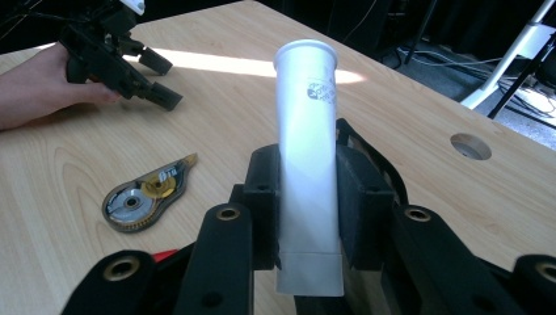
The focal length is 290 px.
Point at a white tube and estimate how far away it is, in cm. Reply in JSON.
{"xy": [306, 158], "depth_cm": 9.7}
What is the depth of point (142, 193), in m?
0.26
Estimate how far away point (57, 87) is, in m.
0.30
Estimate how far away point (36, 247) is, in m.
0.23
